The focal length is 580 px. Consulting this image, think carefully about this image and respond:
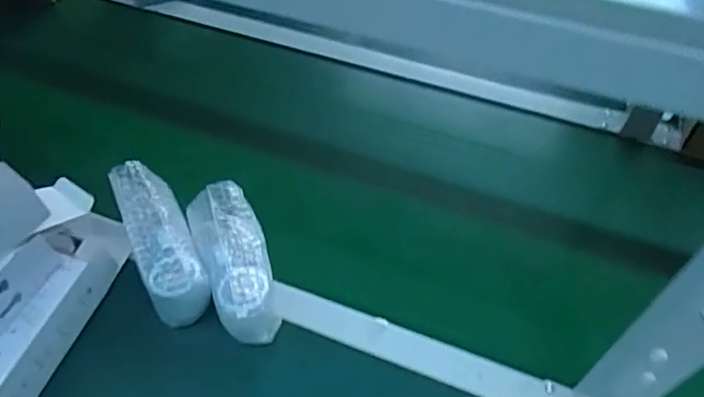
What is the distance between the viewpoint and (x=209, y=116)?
0.91 meters

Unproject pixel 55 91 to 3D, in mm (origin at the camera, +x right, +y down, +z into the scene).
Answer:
(-469, -169, 924)

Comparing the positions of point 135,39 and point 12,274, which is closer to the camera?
point 12,274

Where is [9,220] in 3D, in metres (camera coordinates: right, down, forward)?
(-0.338, 0.021, 0.577)

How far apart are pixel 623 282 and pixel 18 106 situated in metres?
0.89

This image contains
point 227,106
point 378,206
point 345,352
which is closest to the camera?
point 345,352

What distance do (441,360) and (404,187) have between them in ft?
0.80

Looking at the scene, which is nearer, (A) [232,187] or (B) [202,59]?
(A) [232,187]

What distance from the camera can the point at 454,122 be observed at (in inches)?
32.50

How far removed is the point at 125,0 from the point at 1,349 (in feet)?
2.15

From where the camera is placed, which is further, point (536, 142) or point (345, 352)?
point (536, 142)

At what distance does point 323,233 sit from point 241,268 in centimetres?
20.6

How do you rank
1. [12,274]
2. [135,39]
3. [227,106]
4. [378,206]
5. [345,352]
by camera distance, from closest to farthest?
[12,274] → [345,352] → [378,206] → [227,106] → [135,39]

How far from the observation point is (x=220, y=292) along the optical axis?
2.116ft

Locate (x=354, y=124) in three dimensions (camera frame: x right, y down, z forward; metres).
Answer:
(0.004, -0.107, 0.842)

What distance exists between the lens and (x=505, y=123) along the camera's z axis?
32.34 inches

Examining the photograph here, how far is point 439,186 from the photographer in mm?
790

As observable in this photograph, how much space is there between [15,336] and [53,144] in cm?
35.5

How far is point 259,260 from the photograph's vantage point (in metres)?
0.67

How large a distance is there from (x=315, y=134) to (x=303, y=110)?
0.146 feet

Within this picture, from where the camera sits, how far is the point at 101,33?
3.432 feet

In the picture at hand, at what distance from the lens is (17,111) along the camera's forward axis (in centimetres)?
87.2

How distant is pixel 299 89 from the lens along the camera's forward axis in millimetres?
892
